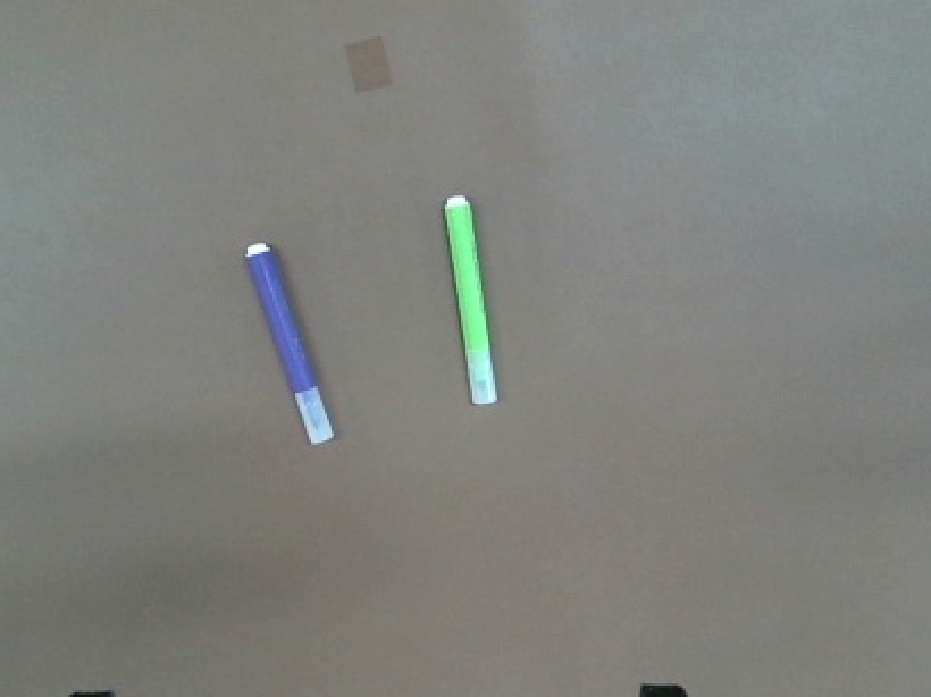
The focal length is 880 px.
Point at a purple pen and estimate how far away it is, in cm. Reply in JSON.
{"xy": [287, 346], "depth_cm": 56.5}
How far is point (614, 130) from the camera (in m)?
0.549
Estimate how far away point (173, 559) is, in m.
0.590
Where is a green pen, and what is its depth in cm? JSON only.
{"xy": [473, 298], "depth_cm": 55.9}
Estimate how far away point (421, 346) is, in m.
0.569
